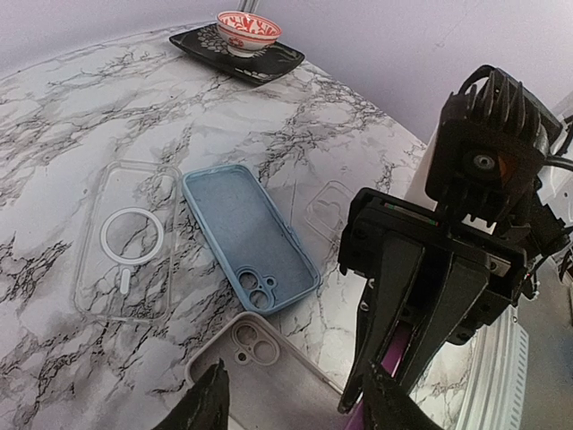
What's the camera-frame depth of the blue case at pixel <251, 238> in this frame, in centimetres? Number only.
26.9

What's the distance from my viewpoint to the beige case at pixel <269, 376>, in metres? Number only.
0.204

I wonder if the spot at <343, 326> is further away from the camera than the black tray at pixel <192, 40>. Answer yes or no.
no

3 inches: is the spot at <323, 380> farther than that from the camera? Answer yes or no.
yes

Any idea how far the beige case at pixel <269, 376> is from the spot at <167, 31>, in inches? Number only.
22.9

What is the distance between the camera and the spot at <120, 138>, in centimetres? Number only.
28.2

